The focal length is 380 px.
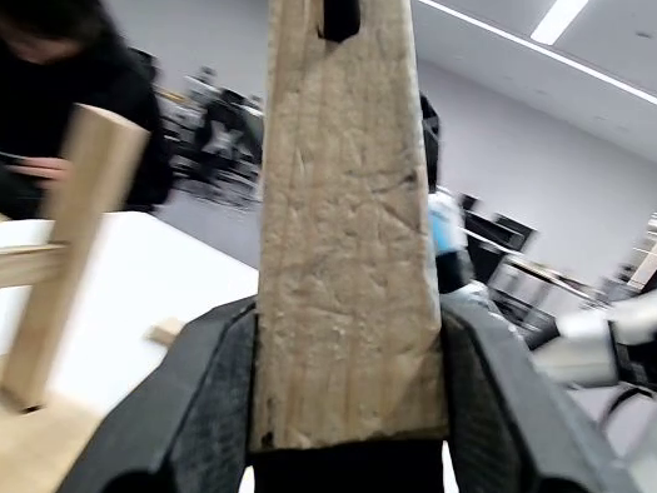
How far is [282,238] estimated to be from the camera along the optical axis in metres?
0.088

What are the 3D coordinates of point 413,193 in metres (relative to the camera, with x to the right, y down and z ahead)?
(0.020, -0.012, 0.088)

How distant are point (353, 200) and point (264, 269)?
26 mm

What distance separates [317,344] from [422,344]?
0.072 ft

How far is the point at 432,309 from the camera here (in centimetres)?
7.9

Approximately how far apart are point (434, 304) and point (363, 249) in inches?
0.77

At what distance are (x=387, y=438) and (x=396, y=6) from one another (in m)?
0.106

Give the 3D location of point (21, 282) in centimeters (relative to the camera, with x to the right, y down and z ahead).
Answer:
(-20.1, 2.4, 25.3)

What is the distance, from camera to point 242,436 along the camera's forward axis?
0.238ft

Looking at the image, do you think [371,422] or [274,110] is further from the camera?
[274,110]

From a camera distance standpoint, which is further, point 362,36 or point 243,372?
point 362,36

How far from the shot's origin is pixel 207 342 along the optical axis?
6.8 centimetres

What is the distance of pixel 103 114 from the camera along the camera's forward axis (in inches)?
10.42

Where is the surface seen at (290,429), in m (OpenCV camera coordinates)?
(-0.008, 0.037, 0.074)

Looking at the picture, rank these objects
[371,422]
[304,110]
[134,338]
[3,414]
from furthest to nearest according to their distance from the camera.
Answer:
[134,338]
[3,414]
[304,110]
[371,422]

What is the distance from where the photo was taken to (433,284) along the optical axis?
81 mm

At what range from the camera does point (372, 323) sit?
7.9 cm

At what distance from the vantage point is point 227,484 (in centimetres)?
6.4

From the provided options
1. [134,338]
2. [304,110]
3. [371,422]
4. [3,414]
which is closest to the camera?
[371,422]

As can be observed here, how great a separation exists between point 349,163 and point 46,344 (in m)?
0.293

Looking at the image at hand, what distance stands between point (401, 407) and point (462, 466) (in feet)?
0.048

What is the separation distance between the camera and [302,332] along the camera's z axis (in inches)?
3.14
